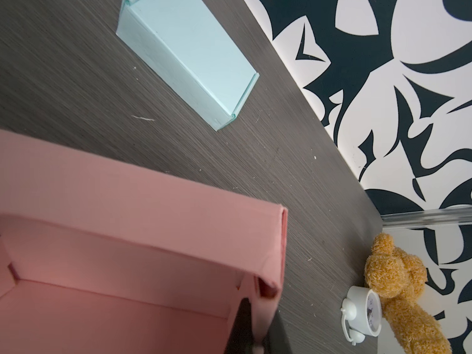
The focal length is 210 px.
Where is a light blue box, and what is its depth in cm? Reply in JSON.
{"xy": [171, 30], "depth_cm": 23.7}
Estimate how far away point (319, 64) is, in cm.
48.6
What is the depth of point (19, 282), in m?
0.139
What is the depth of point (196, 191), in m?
0.072
